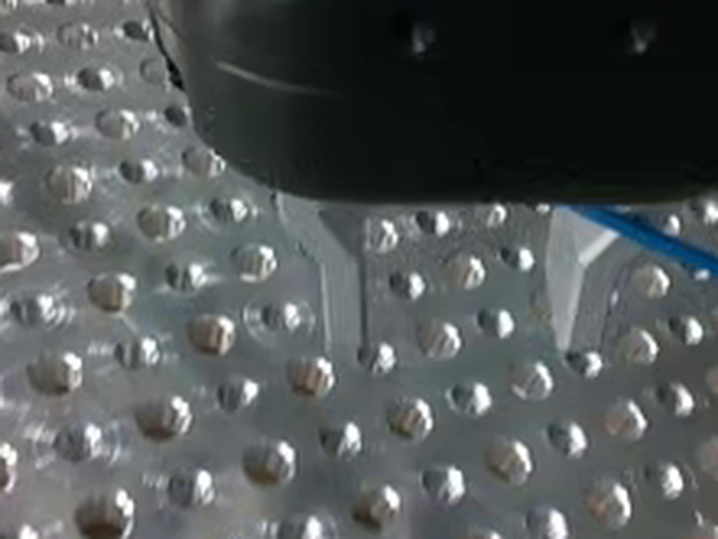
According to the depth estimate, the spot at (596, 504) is 182 millimeters from the camera.
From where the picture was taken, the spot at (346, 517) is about 169 millimeters away.
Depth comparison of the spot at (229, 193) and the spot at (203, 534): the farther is the spot at (229, 193).
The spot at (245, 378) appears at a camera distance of 181 millimeters.
